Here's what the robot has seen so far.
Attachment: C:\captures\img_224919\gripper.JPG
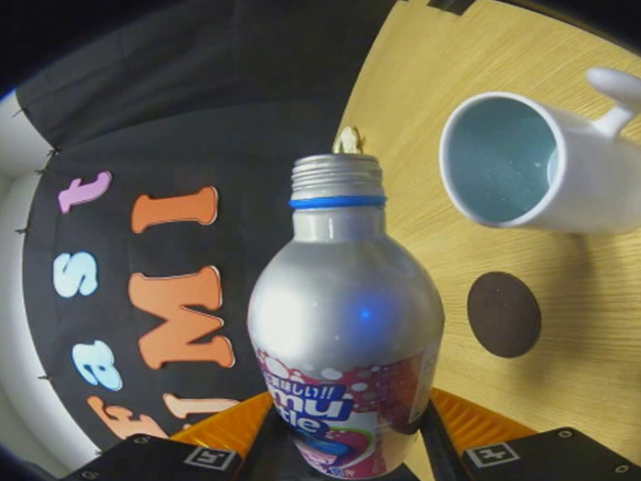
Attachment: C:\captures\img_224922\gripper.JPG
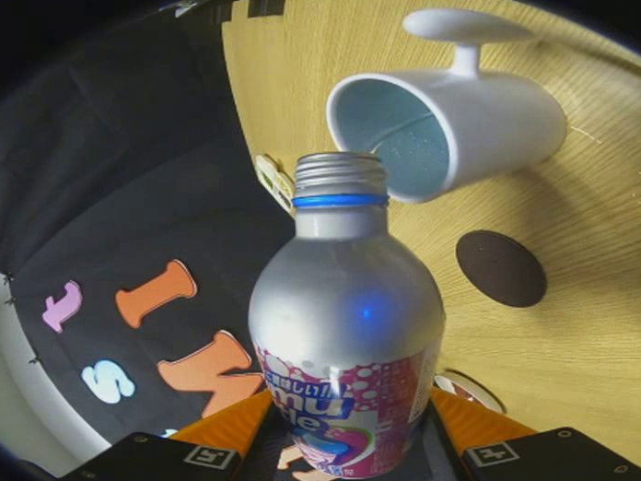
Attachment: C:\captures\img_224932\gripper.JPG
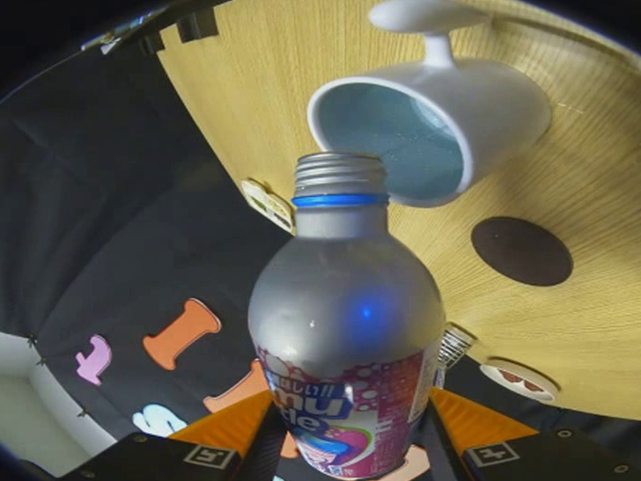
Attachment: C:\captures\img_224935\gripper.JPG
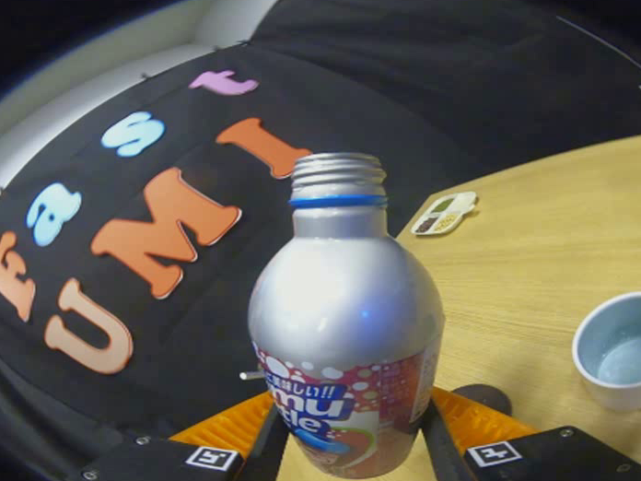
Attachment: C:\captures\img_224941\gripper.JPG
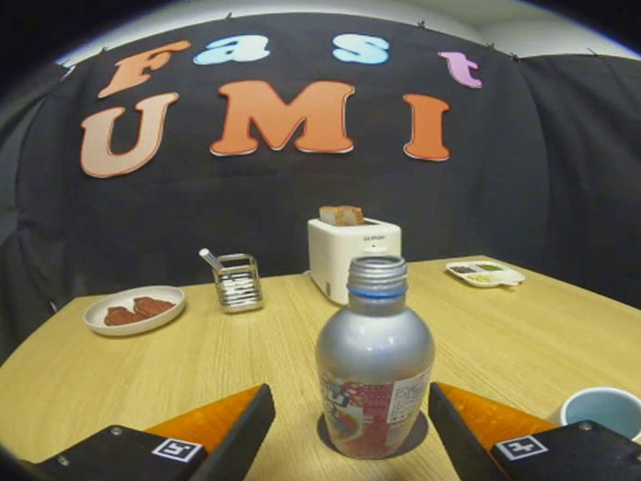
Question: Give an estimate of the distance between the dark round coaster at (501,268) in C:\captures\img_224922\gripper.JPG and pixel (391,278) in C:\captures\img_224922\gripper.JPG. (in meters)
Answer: 0.183 m.

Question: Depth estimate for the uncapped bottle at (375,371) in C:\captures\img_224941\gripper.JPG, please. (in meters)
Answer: 0.126 m.

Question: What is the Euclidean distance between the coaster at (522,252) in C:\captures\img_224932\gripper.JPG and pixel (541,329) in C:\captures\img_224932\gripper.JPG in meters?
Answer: 0.127 m.

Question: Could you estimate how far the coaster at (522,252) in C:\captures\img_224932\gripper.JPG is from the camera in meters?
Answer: 0.208 m.

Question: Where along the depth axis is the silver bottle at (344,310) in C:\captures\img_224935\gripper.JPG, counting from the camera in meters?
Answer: 0.074 m.

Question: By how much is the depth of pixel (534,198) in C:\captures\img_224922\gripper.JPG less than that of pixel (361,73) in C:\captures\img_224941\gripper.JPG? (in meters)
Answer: 0.478 m.

